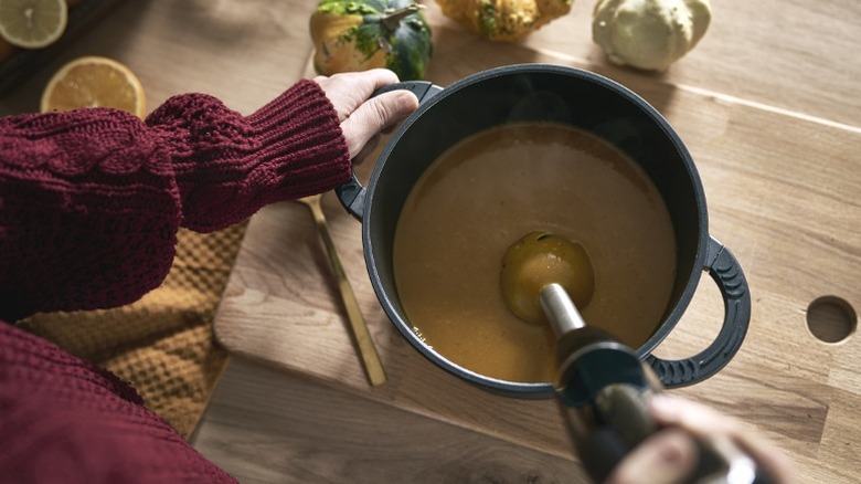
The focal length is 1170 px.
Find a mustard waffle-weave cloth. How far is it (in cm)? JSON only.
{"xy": [160, 332], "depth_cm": 100.8}
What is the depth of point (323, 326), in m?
0.95
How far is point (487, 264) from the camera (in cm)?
91.0
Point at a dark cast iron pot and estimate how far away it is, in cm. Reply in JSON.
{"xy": [584, 114], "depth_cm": 90.4}
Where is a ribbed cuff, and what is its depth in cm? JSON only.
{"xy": [301, 143], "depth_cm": 88.7}
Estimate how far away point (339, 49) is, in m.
0.97
